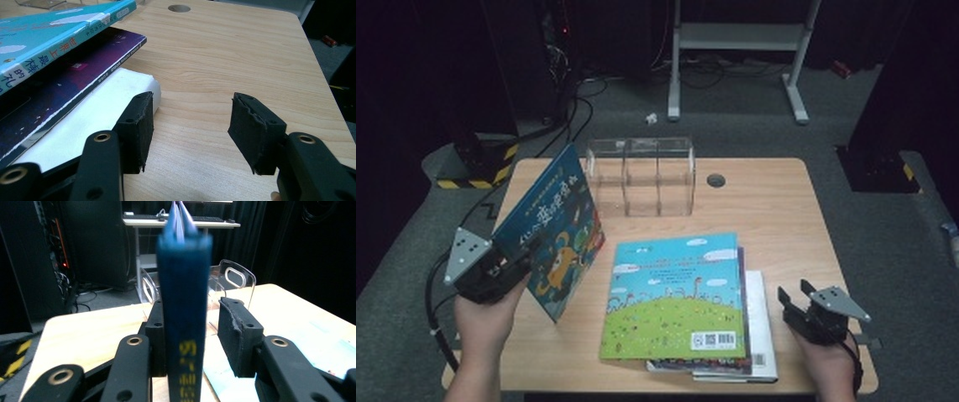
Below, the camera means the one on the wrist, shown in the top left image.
Q: How far away does the white bottom book located at (96, 109) sit from the point where this was shot? Give it in inches.
A: 5.1 inches
Q: Nearer to camera: the point at (37, 117), or the point at (229, 68)?
A: the point at (37, 117)
Q: Please report the distance between the lens and the point at (200, 115). Give it in inches.
A: 7.1 inches
